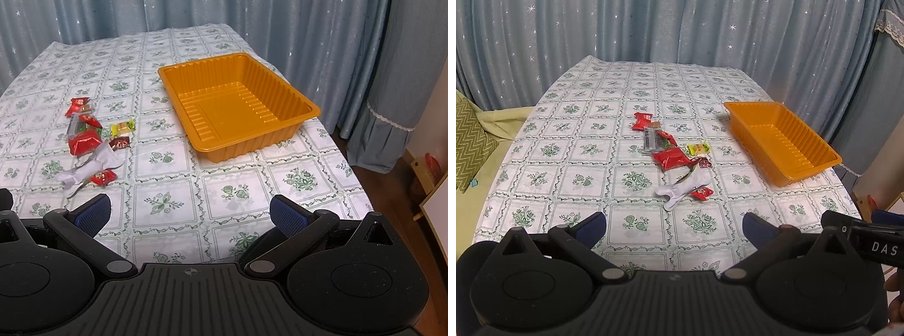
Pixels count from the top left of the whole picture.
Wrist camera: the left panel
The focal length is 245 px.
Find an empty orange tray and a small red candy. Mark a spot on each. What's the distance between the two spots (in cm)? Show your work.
Empty orange tray: at (255, 137), depth ~ 33.0 cm
Small red candy: at (102, 176), depth ~ 35.1 cm
Difference across the image ~ 23.2 cm
Depth difference = 35.1 - 33.0 = 2.1 cm
Straight-line distance = sqrt(difference across the image**2 + depth difference**2) = sqrt(23.2**2 + 2.1**2) = 23.3 cm
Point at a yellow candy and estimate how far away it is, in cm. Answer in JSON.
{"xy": [123, 126], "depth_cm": 45.2}
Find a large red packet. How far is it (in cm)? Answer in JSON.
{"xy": [83, 142], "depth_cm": 40.2}
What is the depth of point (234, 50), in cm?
69.3
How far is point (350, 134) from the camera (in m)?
1.377
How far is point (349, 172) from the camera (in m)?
0.335
